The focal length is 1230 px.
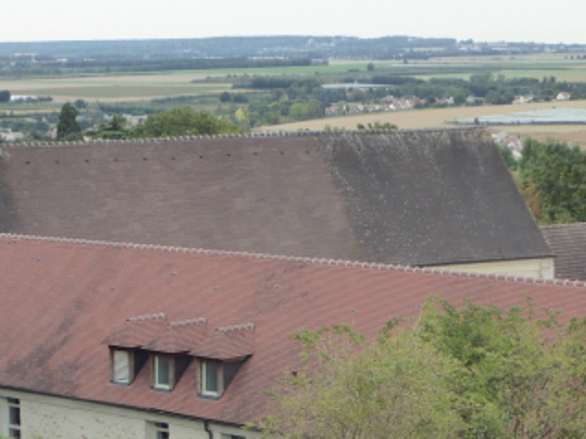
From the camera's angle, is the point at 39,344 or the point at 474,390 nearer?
the point at 474,390

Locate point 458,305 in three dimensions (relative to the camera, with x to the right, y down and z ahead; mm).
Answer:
(3572, 1890, 27177)

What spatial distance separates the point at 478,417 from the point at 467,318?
2.62m

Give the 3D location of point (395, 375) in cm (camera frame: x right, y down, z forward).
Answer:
(142, 216, 1717)

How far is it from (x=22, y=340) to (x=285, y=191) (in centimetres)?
1574

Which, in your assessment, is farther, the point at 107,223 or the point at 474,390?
the point at 107,223

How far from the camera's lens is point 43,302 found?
3243cm

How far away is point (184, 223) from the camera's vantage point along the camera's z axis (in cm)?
4280

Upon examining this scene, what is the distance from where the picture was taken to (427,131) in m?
48.6

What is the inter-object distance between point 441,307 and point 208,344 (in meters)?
5.98

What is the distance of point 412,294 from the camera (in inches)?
1103

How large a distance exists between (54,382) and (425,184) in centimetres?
2118

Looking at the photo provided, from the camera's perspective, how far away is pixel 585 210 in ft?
264

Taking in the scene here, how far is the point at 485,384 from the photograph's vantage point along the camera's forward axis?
61.9 ft

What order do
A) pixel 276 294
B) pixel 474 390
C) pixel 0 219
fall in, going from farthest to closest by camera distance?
pixel 0 219
pixel 276 294
pixel 474 390

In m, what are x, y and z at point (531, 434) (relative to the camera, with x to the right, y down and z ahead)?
(3.62, 3.27, 18.96)

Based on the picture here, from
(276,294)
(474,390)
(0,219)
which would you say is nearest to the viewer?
(474,390)

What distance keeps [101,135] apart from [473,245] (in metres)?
33.4

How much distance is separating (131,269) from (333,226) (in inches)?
510

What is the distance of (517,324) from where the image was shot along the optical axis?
1993cm

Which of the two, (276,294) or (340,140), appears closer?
(276,294)

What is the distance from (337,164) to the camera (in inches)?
1819

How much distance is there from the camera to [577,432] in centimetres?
1924
